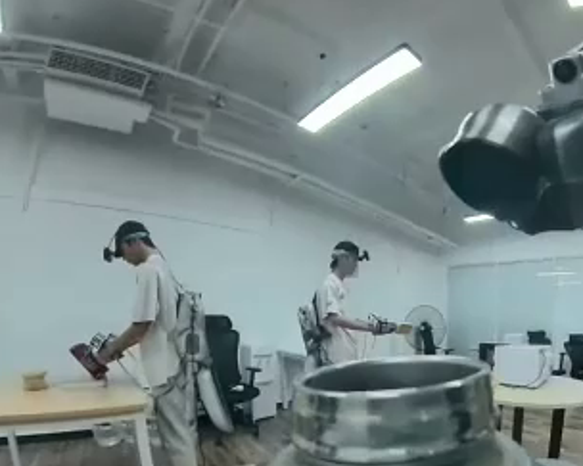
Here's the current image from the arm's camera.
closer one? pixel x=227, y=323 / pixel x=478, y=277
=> Pixel x=227, y=323.
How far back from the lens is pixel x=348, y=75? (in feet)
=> 10.4 ft.
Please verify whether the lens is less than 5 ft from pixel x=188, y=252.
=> No.
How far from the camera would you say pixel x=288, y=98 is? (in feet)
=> 11.8 ft.
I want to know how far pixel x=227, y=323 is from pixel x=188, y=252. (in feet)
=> 2.8 ft.
